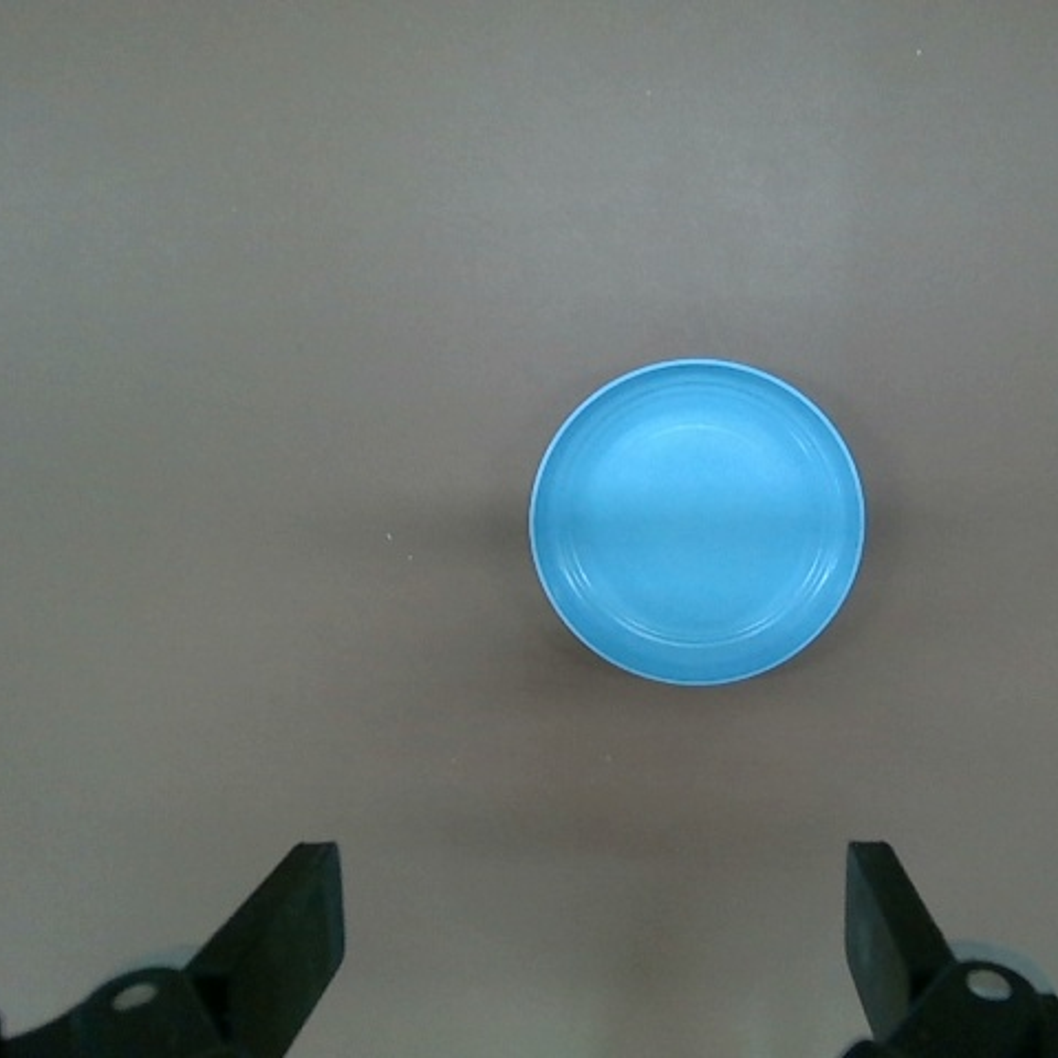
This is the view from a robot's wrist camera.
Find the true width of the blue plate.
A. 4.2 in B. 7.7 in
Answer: B. 7.7 in
